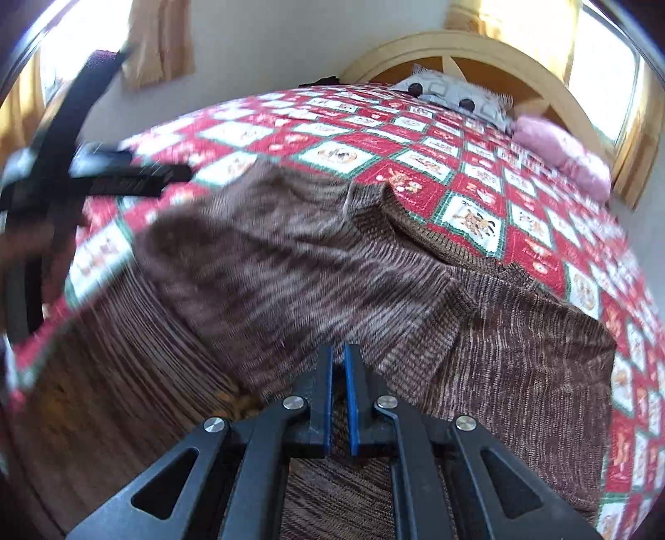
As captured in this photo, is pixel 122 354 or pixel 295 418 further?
pixel 122 354

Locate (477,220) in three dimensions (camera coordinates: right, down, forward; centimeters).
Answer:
(16.5, -7.7, 25.8)

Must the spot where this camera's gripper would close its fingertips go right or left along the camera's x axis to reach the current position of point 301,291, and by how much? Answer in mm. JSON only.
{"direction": "left", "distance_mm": 22}

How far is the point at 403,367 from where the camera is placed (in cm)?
12.8

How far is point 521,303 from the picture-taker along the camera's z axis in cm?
16.4

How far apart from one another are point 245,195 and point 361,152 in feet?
0.614

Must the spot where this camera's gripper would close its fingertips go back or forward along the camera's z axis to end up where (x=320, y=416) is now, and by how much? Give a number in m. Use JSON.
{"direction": "back", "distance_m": 0.059}

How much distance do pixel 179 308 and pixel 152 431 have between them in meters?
0.077

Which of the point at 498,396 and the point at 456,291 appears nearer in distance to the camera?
the point at 498,396

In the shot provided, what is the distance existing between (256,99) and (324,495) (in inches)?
33.90

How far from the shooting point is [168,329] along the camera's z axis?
133 millimetres

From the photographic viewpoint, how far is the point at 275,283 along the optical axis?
152 millimetres

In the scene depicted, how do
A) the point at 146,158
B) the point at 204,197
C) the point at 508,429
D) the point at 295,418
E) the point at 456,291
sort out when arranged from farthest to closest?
1. the point at 146,158
2. the point at 204,197
3. the point at 456,291
4. the point at 508,429
5. the point at 295,418

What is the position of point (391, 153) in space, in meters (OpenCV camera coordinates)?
(0.082, -0.196, 0.332)

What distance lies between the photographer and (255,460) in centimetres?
4.9

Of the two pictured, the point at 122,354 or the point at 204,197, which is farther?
the point at 204,197

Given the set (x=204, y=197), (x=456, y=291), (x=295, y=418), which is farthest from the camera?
(x=204, y=197)

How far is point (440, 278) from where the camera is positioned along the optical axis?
15.9cm

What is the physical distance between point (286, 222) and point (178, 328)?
0.367 ft

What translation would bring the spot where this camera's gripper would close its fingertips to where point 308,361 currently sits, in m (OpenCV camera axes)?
(-0.015, 0.002, 0.000)

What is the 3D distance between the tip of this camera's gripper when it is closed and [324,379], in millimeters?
40

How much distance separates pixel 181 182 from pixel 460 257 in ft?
0.764

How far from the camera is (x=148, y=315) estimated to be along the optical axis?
0.445ft

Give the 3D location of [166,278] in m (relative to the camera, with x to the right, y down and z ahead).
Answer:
(-0.112, -0.005, 0.141)

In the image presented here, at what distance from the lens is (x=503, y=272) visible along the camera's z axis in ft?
0.614

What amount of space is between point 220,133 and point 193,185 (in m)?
0.190

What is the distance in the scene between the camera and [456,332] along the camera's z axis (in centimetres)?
14.8
